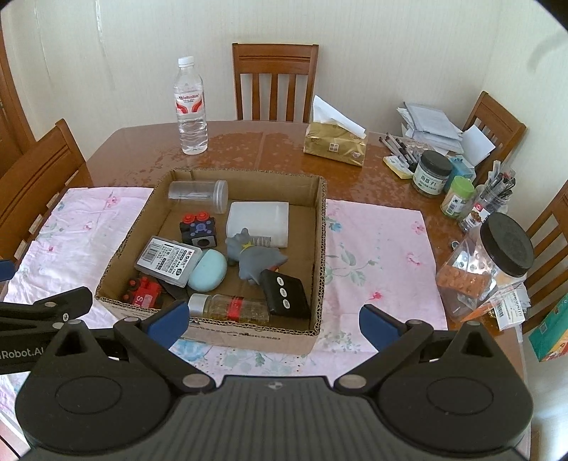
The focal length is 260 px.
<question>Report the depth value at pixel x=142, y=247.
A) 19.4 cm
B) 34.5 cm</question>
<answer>B</answer>
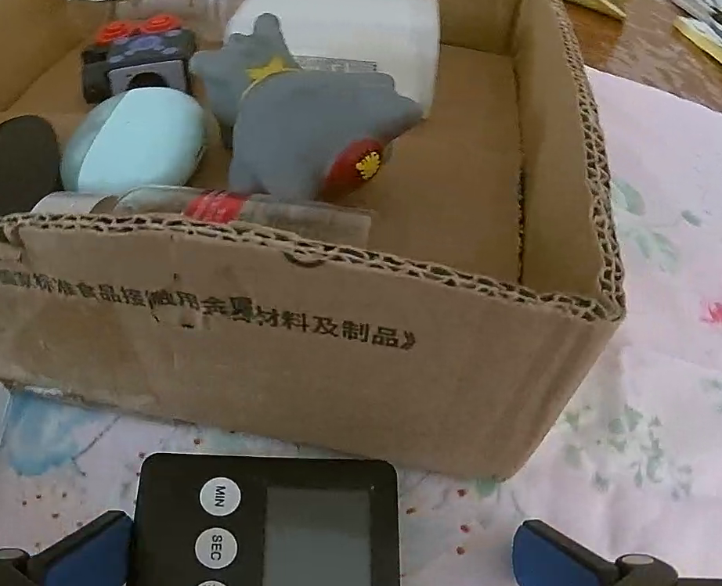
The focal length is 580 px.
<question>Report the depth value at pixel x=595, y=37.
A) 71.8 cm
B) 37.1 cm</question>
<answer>B</answer>
